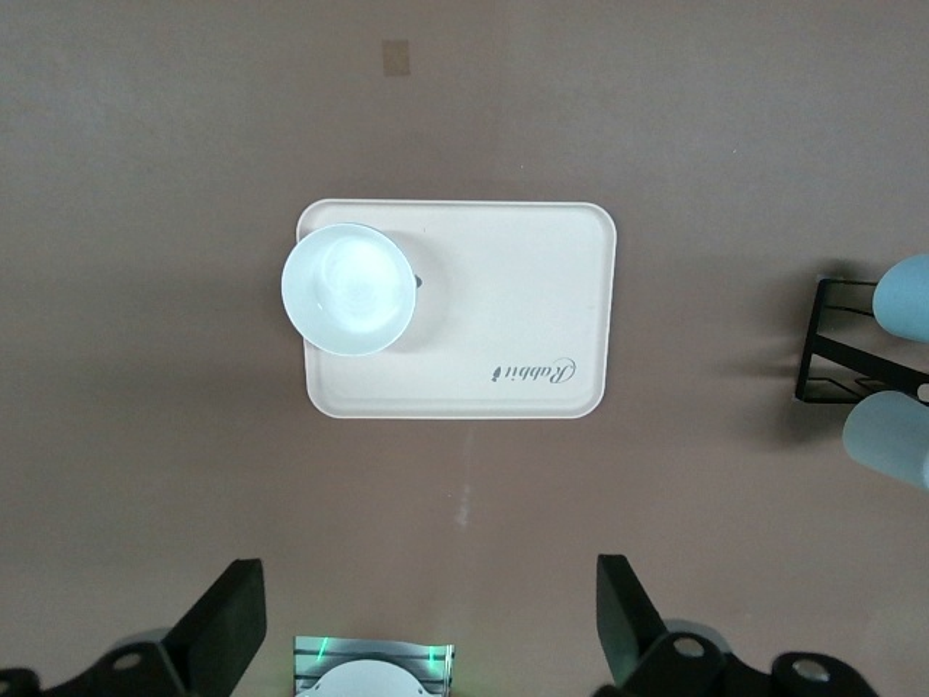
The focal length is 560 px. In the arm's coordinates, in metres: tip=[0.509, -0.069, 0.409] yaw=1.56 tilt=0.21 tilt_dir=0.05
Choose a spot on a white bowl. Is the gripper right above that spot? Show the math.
White bowl: at (346, 279)
Spot straight below the gripper: (452, 296)
Error right in the picture ~ -0.101 m
Error up in the picture ~ 0.022 m
Picture right, in the arm's axes = (cos(yaw), sin(yaw)) = (cos(1.56), sin(1.56)) = (0.011, 1.000)
Picture up, in the arm's axes = (-sin(yaw), cos(yaw)) = (-1.000, 0.011)
Move = error right * picture right + error up * picture up = -0.101 * (0.011, 1.000) + 0.022 * (-1.000, 0.011) = (-0.023, -0.101) m
Target = tip + move = (0.509, -0.069) + (-0.023, -0.101) = (0.486, -0.170) m
Distance to move = sqrt((-0.023)**2 + (-0.101)**2) = 0.104 m
Lined up (within 0.02 m)? 0.104 >= 0.02, so no
